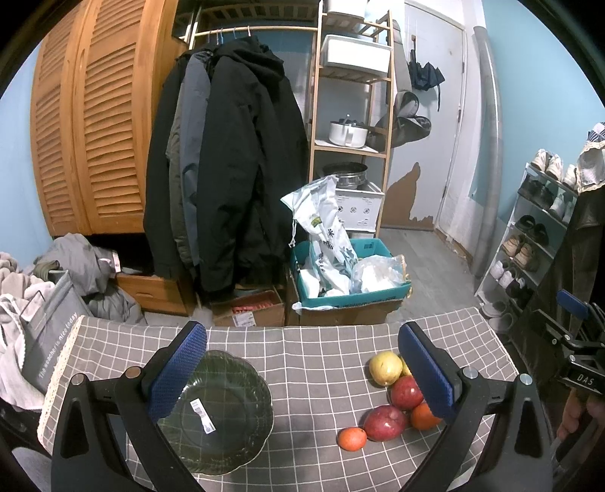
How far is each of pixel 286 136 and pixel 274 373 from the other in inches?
27.91

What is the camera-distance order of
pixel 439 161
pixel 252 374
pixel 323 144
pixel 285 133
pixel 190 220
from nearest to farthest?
pixel 252 374
pixel 190 220
pixel 285 133
pixel 323 144
pixel 439 161

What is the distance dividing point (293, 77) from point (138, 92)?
2.235 ft

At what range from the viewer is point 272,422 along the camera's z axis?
0.945 feet

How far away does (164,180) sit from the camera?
0.536 m

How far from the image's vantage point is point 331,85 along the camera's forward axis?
0.846 metres

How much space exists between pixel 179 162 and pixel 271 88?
398 millimetres

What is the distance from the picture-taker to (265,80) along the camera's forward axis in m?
0.555

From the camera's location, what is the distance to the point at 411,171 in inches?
62.04

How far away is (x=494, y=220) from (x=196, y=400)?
1.796 metres

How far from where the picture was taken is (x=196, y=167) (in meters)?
0.525

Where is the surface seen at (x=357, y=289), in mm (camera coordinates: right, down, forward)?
(169, 101, 677)

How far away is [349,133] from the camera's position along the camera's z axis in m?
0.746

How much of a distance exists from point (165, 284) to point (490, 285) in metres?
1.800

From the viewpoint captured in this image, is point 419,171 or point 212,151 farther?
point 419,171

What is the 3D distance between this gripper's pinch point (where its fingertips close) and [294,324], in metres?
0.653

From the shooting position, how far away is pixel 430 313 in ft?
3.460

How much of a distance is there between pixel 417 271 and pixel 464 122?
4.250 ft

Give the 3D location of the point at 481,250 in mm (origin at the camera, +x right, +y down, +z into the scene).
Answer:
(1269, -37, 1267)

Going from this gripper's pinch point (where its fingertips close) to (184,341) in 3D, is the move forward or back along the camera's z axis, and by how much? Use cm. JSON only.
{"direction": "back", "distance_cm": 4.6}

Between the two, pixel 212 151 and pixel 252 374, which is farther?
pixel 212 151

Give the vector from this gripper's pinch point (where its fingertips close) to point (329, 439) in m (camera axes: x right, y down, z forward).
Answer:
(0.049, 0.274, 0.167)

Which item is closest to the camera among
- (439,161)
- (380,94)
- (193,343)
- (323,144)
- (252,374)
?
(193,343)

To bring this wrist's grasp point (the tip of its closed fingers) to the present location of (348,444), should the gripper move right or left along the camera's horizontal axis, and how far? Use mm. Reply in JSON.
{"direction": "right", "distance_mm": 74}

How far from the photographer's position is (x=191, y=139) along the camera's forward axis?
1.617 ft

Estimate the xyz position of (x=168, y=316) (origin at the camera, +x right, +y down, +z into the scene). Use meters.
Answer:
(-0.603, 0.276, 0.908)
